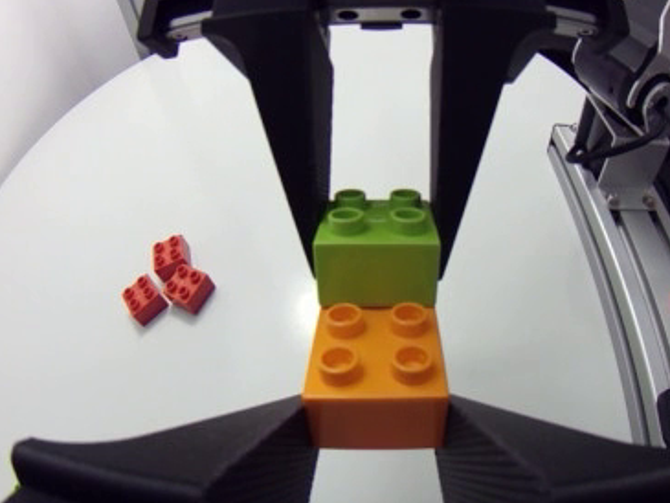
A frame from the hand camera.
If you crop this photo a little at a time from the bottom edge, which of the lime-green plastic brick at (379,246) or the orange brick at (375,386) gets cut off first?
The orange brick.
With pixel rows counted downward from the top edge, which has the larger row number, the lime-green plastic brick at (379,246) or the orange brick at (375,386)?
The orange brick.
